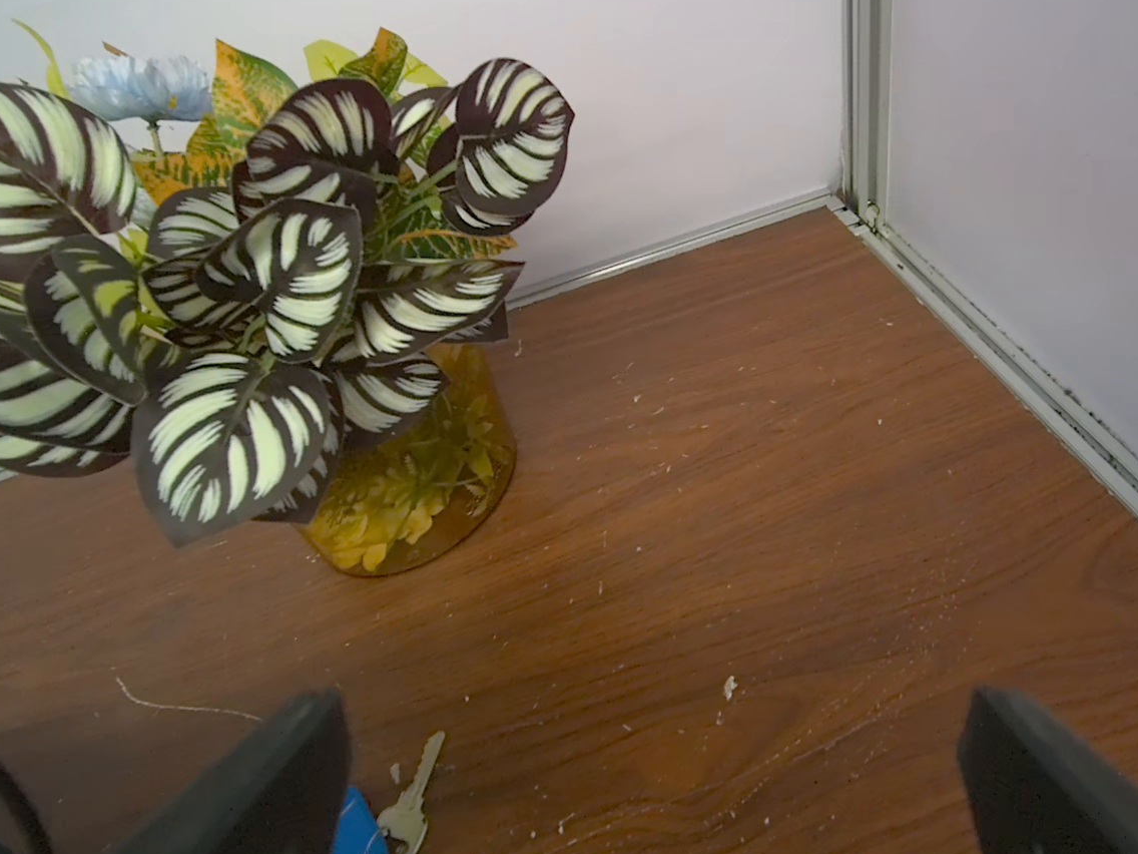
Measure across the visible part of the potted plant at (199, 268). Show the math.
Actual span ≈ 14.8 cm
Endpoints: (159, 523), (235, 49)
Apparent span = √((235 − 159)² + (523 − 49)²) = 480 px
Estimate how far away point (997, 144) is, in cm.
46.7
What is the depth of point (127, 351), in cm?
19.6
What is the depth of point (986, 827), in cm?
8.9
